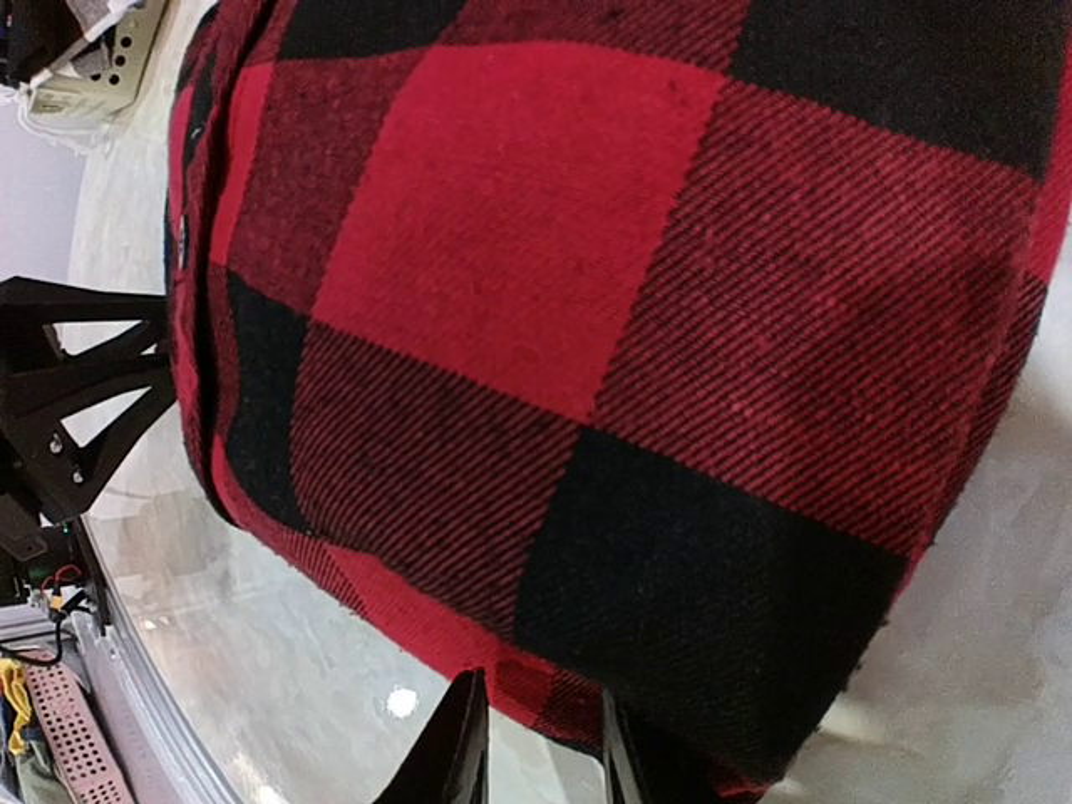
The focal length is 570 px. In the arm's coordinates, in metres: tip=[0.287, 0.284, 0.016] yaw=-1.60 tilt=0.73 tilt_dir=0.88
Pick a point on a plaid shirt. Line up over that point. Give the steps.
Plaid shirt: at (605, 325)
Where the gripper would land: (545, 694)
Error right in the picture ≈ 0.022 m
Error up in the picture ≈ 0.061 m
Picture right, in the arm's axes = (cos(yaw), sin(yaw)) = (cos(-1.60), sin(-1.60)) = (-0.029, -1.000)
Picture up, in the arm's axes = (-sin(yaw), cos(yaw)) = (1.000, -0.029)
Move = error right * picture right + error up * picture up = 0.022 * (-0.029, -1.000) + 0.061 * (1.000, -0.029) = (0.060, -0.024) m
New position = tip + move = (0.287, 0.284) + (0.060, -0.024) = (0.347, 0.260) m
Length of the move = sqrt(0.060^2 + (-0.024)^2) = 0.065 m
Lined up to begin with (within 0.02 m)? 0.065 >= 0.02, so no
